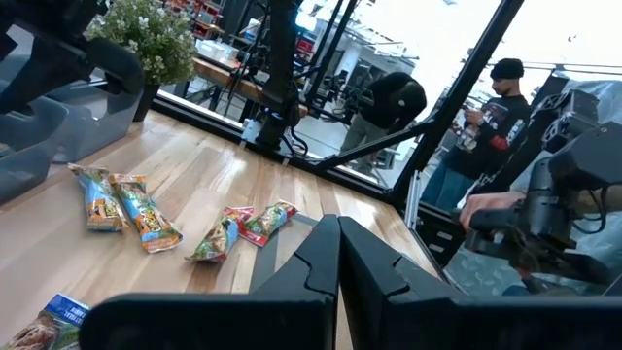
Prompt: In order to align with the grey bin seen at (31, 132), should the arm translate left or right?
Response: left

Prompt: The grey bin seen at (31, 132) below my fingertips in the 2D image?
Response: no

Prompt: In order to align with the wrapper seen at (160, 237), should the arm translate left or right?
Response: left

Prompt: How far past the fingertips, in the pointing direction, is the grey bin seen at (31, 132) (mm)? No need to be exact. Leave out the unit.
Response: 237

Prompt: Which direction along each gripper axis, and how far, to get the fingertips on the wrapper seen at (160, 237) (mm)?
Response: left by 174; down by 118; forward by 195

